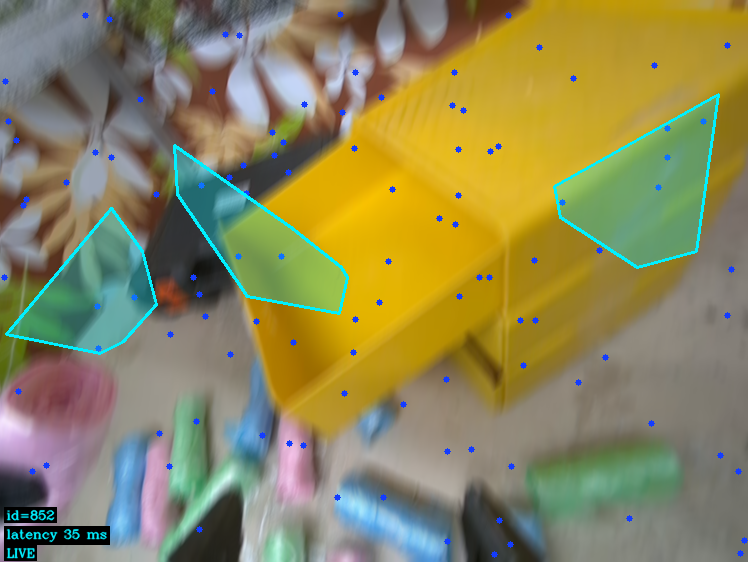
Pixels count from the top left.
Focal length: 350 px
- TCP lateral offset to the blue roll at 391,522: 1.3 in right
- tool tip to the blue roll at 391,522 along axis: 4.8 in
